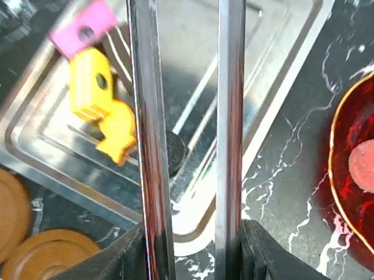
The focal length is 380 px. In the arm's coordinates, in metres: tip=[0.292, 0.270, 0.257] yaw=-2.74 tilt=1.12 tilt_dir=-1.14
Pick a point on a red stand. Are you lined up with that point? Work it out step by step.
Red stand: pixel (368, 217)
Where the gripper would land if it went straight down: (215, 255)
Error right in the image: about 0.155 m
Error up in the image: about 0.036 m
Image right, in the arm's axes = (cos(yaw), sin(yaw)) = (cos(-2.74), sin(-2.74)) = (-0.920, -0.391)
Image up, in the arm's axes = (-sin(yaw), cos(yaw)) = (0.391, -0.920)
Move = error right * image right + error up * image up = 0.155 * (-0.920, -0.391) + 0.036 * (0.391, -0.920) = (-0.129, -0.094) m
Goal = tip + move = (0.292, 0.270) + (-0.129, -0.094) = (0.163, 0.176) m
Distance to move = sqrt((-0.129)^2 + (-0.094)^2) = 0.160 m
Lined up (within 0.02 m)? 0.160 >= 0.02, so no
